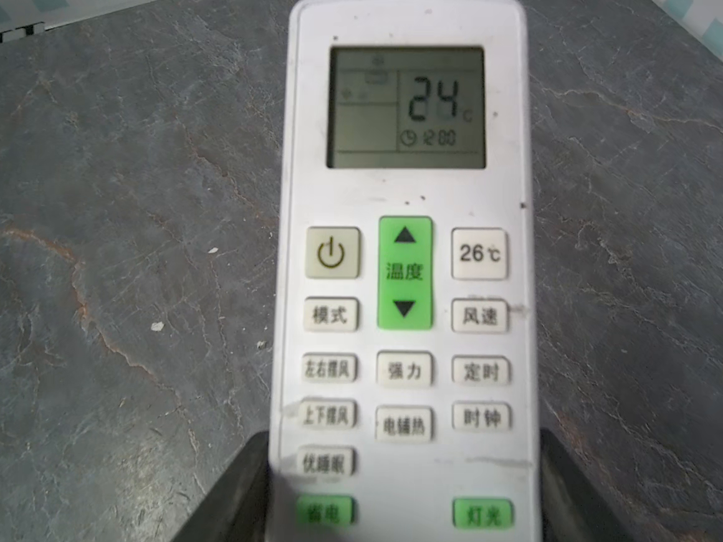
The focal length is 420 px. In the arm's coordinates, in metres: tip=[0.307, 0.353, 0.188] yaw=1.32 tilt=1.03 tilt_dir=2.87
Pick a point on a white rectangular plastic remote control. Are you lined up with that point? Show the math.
White rectangular plastic remote control: pixel (405, 266)
Where the gripper would land if it went straight down: (399, 462)
Gap right in the picture ≈ 0.000 m
Gap up in the picture ≈ 0.032 m
Picture right, in the arm's axes = (cos(yaw), sin(yaw)) = (cos(1.32), sin(1.32)) = (0.248, 0.969)
Picture up, in the arm's axes = (-sin(yaw), cos(yaw)) = (-0.969, 0.248)
Move = gap right × picture right + gap up × picture up = 0.000 × (0.248, 0.969) + 0.032 × (-0.969, 0.248) = (-0.031, 0.008) m
Goal = tip + move = (0.307, 0.353) + (-0.031, 0.008) = (0.276, 0.361) m
Distance to move = √((-0.031)² + 0.008²) = 0.032 m
Lined up (within 0.02 m)? 0.032 ≥ 0.02, so no
